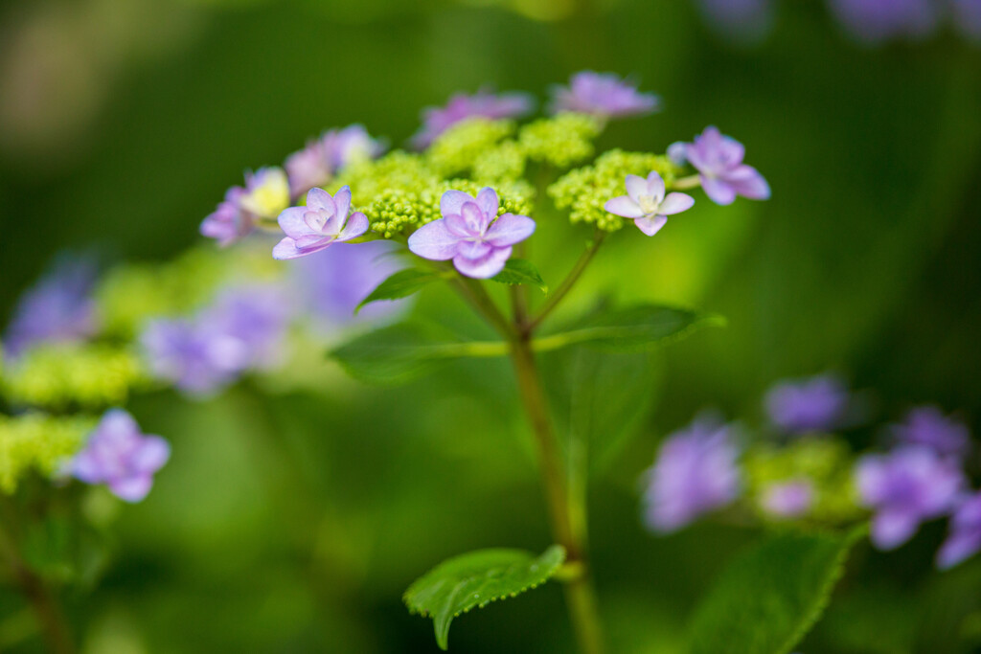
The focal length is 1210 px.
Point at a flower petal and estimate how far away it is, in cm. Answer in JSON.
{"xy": [484, 263], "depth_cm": 27.6}
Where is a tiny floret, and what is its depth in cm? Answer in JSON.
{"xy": [472, 234], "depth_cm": 28.2}
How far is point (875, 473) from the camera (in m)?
0.363
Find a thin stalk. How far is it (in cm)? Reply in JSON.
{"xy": [567, 282], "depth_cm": 30.5}
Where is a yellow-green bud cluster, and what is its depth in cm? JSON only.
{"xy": [605, 186], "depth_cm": 30.5}
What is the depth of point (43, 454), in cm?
35.7
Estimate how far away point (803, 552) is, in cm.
32.7
